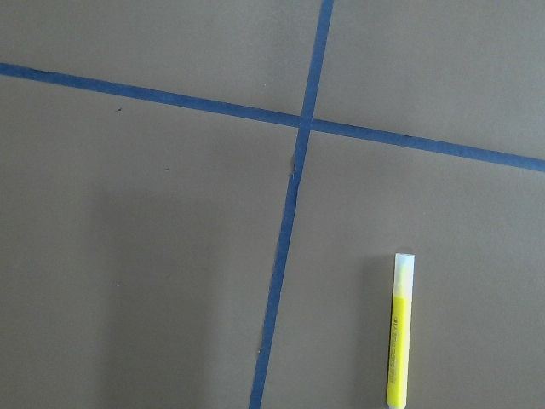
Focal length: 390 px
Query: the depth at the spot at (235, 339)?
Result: approx. 0.339 m
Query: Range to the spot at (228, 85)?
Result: approx. 0.340 m
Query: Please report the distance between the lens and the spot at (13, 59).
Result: approx. 0.337 m
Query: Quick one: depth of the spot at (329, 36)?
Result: approx. 0.343 m
